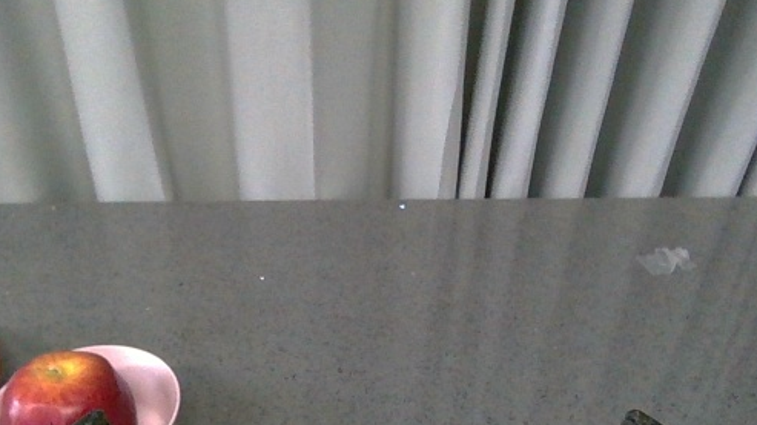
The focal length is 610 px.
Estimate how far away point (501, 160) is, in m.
0.690
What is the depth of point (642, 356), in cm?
48.0
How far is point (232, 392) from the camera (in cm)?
45.1
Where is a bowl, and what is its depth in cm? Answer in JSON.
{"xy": [151, 379], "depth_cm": 42.0}
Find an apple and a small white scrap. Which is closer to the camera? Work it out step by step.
Apple: pixel (65, 384), depth ≈ 35.0 cm
Small white scrap: pixel (662, 261), depth ≈ 60.7 cm
Compare the depths: 35.0 < 60.7
Answer: apple
